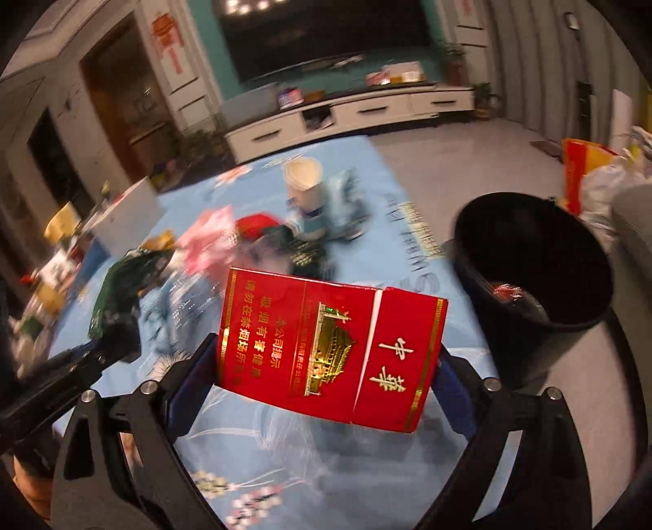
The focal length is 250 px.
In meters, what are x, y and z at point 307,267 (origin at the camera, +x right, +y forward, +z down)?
(-0.013, 0.218, 0.002)

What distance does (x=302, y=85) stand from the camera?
168.0cm

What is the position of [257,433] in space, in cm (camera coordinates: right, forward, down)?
(-5.1, 16.1, 13.3)

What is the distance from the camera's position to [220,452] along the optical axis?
0.495ft

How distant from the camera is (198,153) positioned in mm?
1822

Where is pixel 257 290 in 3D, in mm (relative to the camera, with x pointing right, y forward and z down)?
(-26, 97, 10)

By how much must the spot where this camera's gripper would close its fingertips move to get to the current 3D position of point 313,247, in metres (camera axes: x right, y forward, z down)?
(-0.010, 0.109, -0.054)

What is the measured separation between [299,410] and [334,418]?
1.4cm

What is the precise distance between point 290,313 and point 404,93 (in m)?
2.042

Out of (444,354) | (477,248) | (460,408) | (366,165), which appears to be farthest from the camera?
(366,165)

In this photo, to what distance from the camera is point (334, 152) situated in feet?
1.667

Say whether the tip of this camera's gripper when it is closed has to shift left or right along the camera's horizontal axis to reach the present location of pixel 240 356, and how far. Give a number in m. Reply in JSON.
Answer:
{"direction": "left", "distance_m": 0.034}

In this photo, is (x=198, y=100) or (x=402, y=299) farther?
(x=198, y=100)

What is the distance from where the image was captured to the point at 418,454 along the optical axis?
0.404 feet

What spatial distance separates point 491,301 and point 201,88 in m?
2.421

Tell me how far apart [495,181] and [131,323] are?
1.411 metres

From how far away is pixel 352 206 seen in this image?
0.293 meters

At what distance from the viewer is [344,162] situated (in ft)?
1.495

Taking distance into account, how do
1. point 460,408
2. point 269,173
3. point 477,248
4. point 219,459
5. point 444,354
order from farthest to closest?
1. point 269,173
2. point 477,248
3. point 219,459
4. point 444,354
5. point 460,408

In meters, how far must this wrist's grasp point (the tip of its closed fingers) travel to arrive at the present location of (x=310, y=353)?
0.042

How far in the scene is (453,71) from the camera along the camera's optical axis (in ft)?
4.772

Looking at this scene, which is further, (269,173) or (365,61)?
(365,61)

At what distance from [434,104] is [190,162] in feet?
6.890

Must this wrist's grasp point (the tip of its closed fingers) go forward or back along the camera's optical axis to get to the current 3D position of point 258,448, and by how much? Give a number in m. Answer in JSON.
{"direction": "forward", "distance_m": 0.022}

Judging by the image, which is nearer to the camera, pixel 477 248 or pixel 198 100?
pixel 477 248

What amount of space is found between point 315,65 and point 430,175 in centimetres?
135.7

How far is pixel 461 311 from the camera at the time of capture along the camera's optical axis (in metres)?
0.188
